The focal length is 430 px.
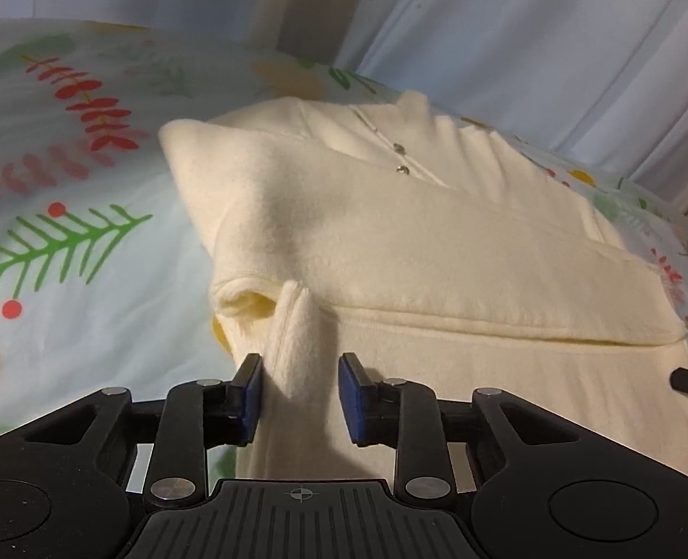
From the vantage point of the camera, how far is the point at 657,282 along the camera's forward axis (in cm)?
35.1

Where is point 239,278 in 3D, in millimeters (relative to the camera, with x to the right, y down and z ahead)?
(-41, 0, 168)

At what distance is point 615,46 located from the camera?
1.382 feet

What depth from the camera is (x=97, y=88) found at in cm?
24.0

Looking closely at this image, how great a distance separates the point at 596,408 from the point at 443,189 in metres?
0.181

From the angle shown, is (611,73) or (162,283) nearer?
(162,283)

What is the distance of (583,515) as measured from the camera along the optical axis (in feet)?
0.173

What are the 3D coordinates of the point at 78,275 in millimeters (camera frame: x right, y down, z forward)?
(-118, -1, 169)

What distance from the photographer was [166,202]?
8.42 inches

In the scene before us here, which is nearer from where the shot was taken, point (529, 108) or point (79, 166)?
point (79, 166)

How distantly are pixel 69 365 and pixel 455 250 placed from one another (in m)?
0.213

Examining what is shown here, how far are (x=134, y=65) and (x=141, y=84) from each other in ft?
0.087

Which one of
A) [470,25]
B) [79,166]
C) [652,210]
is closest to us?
[79,166]

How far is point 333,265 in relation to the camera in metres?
0.210

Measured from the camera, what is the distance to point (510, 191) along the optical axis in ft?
1.189

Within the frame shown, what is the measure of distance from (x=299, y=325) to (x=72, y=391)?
93mm

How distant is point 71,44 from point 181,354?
273 mm

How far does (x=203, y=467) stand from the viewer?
0.067 metres

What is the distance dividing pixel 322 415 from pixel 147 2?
1.258ft

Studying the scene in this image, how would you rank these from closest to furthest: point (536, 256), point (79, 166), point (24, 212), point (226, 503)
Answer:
point (226, 503), point (24, 212), point (79, 166), point (536, 256)

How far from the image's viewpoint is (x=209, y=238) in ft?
0.641

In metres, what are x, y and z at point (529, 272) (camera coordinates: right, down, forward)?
(0.126, -0.004, 0.276)

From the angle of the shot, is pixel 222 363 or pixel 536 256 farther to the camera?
pixel 536 256
